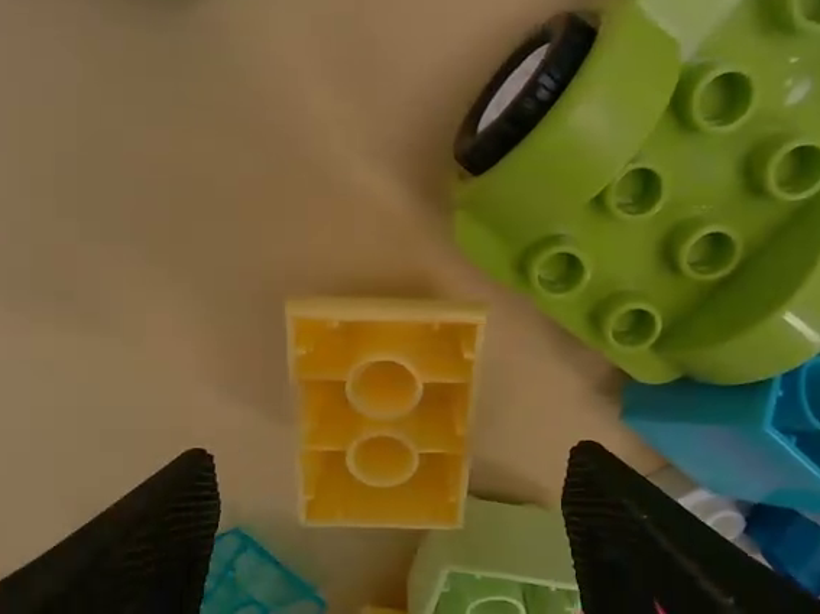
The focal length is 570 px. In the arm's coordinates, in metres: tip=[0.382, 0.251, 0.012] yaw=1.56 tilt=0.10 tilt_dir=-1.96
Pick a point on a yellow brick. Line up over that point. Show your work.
Yellow brick: at (383, 416)
Going straight down, the gripper lands at: (396, 444)
Error right in the image ≈ -0.002 m
Error up in the image ≈ 0.006 m
Image right, in the arm's axes = (cos(yaw), sin(yaw)) = (cos(1.56), sin(1.56)) = (0.011, 1.000)
Image up, in the arm's axes = (-sin(yaw), cos(yaw)) = (-1.000, 0.011)
Move = error right × image right + error up × image up = -0.002 × (0.011, 1.000) + 0.006 × (-1.000, 0.011) = (-0.006, -0.002) m
New position = tip + move = (0.382, 0.251) + (-0.006, -0.002) = (0.376, 0.249) m
Length of the move = √((-0.006)² + (-0.002)²) = 0.006 m
Lined up before moving (within 0.02 m)? 0.006 < 0.02, so yes
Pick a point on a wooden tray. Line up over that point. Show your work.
Wooden tray: at (103, 210)
Going straight down, the gripper lands at: (396, 444)
Error right in the image ≈ -0.058 m
Error up in the image ≈ 0.037 m
Image right, in the arm's axes = (cos(yaw), sin(yaw)) = (cos(1.56), sin(1.56)) = (0.011, 1.000)
Image up, in the arm's axes = (-sin(yaw), cos(yaw)) = (-1.000, 0.011)
Move = error right × image right + error up × image up = -0.058 × (0.011, 1.000) + 0.037 × (-1.000, 0.011) = (-0.038, -0.058) m
New position = tip + move = (0.382, 0.251) + (-0.038, -0.058) = (0.344, 0.193) m
Length of the move = √((-0.038)² + (-0.058)²) = 0.069 m
Lined up before moving (within 0.02 m)? 0.069 ≥ 0.02, so no
